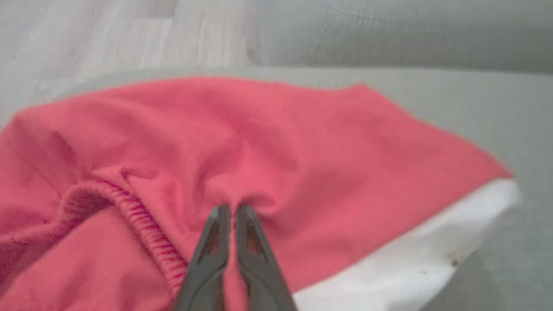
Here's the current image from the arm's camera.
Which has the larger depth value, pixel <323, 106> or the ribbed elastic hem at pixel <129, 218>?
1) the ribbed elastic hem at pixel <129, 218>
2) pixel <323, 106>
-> 2
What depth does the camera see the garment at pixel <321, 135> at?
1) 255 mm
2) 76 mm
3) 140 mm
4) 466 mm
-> 3
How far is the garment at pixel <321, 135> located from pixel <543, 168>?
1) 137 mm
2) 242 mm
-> 1
